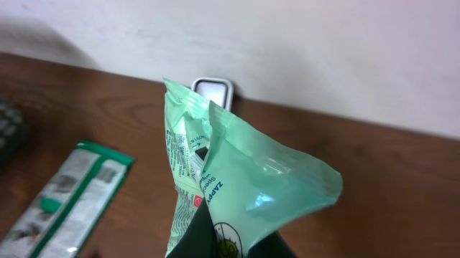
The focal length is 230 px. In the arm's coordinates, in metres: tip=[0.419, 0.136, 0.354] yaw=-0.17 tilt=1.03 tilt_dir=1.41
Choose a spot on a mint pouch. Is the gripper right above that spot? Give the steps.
Mint pouch: pixel (237, 180)
Spot straight below the gripper: (227, 213)
Gap right in the picture ~ 0.004 m
Gap up in the picture ~ 0.005 m
Picture right, in the arm's axes = (cos(yaw), sin(yaw)) = (cos(-0.17), sin(-0.17)) = (0.986, -0.169)
Picture up, in the arm's axes = (-sin(yaw), cos(yaw)) = (0.169, 0.986)
Move = gap right * picture right + gap up * picture up = 0.004 * (0.986, -0.169) + 0.005 * (0.169, 0.986) = (0.005, 0.004) m
New position = tip + move = (0.419, 0.136) + (0.005, 0.004) = (0.424, 0.140) m
Length of the move = sqrt(0.005**2 + 0.004**2) = 0.006 m
Lined up (within 0.02 m)? 0.006 < 0.02, so yes
